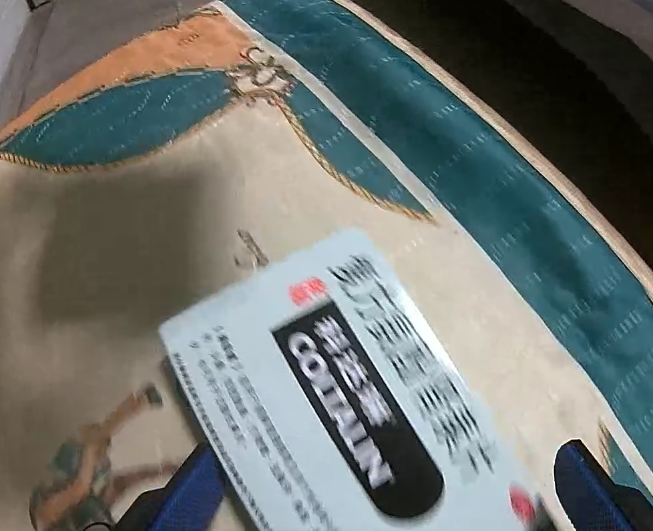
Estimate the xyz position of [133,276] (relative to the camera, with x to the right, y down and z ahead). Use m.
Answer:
(-0.071, 0.002, 0.140)

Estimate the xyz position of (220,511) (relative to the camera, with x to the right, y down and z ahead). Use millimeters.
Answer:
(-35, 73, 107)

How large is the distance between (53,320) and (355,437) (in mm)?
121

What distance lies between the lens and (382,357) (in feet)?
0.354

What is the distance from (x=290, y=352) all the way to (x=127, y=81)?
0.579 ft

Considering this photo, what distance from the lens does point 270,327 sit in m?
0.113

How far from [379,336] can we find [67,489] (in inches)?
4.73

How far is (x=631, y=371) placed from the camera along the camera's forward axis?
122 millimetres

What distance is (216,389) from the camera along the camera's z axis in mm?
105

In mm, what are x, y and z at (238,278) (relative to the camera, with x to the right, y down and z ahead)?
(-30, 4, 140)

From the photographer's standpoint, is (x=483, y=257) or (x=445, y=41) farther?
(x=445, y=41)

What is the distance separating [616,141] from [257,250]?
0.608 metres

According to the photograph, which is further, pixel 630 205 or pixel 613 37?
pixel 630 205

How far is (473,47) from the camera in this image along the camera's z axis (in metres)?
0.575

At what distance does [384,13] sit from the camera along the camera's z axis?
0.604 meters

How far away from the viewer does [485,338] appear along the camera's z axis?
131 millimetres

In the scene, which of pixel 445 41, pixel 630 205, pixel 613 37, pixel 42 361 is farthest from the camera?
pixel 445 41

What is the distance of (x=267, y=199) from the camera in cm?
15.4

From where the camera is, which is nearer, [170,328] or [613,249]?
[170,328]

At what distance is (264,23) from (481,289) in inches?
7.34

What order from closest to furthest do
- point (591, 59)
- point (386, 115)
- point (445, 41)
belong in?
1. point (386, 115)
2. point (591, 59)
3. point (445, 41)

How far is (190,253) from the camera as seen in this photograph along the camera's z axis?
0.472 feet

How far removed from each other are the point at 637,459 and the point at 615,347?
0.149 ft
